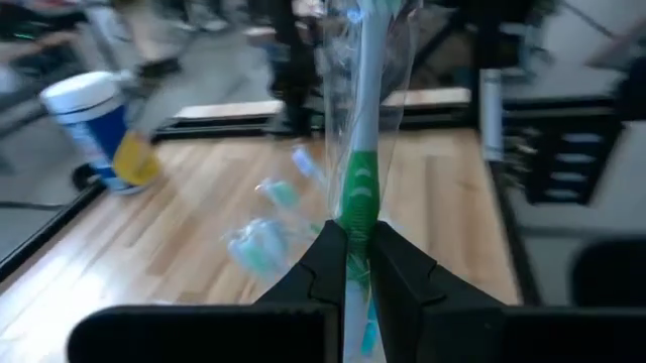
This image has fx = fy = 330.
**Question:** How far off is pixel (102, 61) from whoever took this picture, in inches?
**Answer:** Roughly 152in

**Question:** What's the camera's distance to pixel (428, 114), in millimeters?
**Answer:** Roughly 661mm

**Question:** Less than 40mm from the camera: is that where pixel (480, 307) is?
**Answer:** Nope

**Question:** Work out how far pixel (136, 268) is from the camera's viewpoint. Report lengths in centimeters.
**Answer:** Roughly 48cm

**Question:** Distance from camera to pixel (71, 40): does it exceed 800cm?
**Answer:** Nope

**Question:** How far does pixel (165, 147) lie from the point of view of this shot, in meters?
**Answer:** Roughly 0.78m

